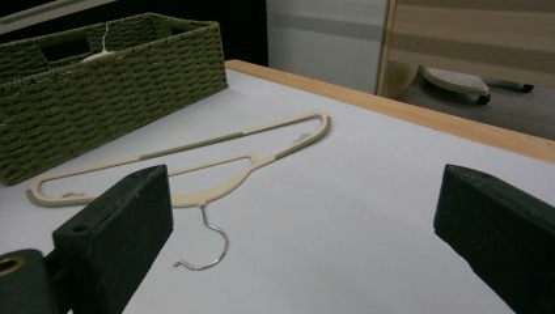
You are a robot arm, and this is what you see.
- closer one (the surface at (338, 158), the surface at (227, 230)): the surface at (227, 230)
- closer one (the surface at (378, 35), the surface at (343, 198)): the surface at (343, 198)
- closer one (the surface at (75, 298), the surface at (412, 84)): the surface at (75, 298)
